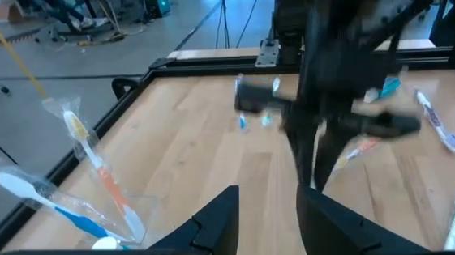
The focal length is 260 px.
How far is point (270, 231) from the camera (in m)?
0.326
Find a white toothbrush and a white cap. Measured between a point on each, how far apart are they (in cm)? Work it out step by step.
White toothbrush: at (11, 182), depth ≈ 23.2 cm
White cap: at (107, 243), depth ≈ 23.2 cm
Gap across the image ≈ 10.1 cm
Depth gap = 23.2 - 23.2 = 0.0 cm
Straight-line distance = √(gap across the image² + depth gap²) = √(10.1² + 0.0²) = 10.1 cm
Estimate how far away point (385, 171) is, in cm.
37.3
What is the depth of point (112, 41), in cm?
370.5
